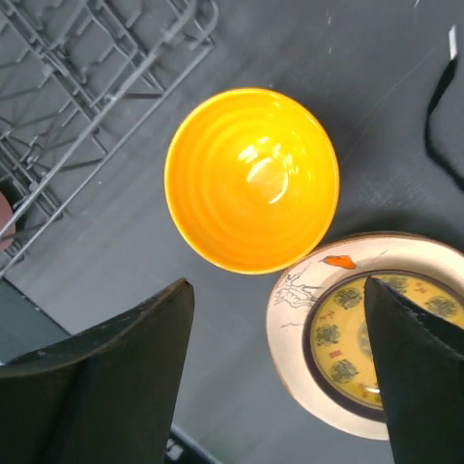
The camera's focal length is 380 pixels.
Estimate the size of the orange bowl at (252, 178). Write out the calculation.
Physical size: about 12.5 cm
Opposite edges: (251, 88), (251, 273)
Size in the image = 273 - 88 = 185 px
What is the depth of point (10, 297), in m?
0.454
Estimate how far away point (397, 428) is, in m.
0.107
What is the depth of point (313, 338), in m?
0.340
